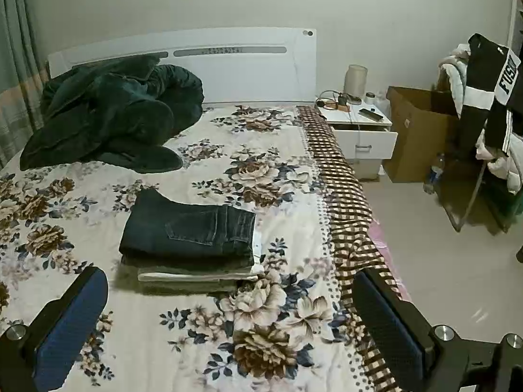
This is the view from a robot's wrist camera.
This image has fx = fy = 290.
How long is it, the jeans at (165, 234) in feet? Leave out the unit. 1.1
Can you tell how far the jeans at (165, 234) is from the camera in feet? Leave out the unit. 2.5
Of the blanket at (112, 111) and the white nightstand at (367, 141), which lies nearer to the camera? blanket
